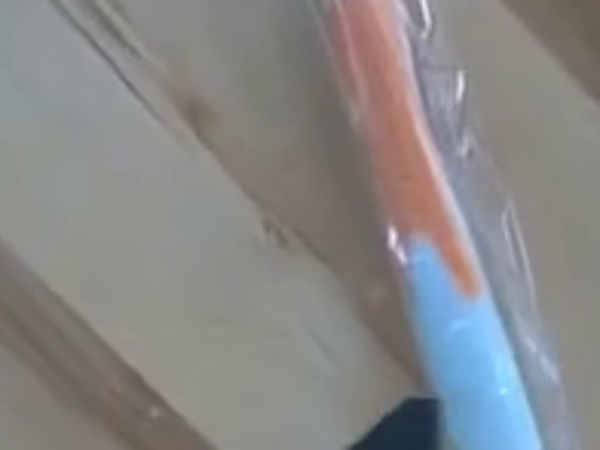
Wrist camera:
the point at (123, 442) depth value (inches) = 7
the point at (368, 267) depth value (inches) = 6
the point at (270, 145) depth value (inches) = 6
